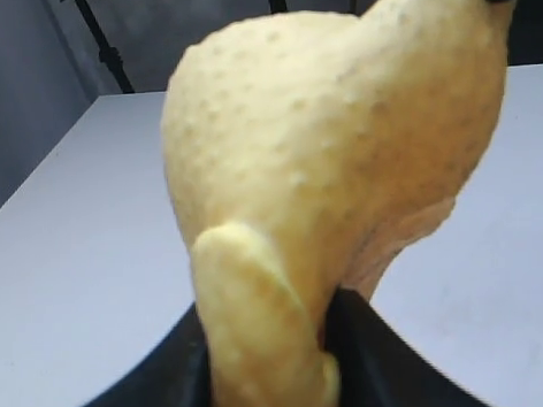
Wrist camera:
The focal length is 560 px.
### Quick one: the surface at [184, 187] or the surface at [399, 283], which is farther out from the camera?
The surface at [399, 283] is farther.

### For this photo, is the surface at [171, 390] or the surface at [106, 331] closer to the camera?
The surface at [171, 390], I think.

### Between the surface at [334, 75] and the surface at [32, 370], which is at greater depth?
The surface at [32, 370] is farther.

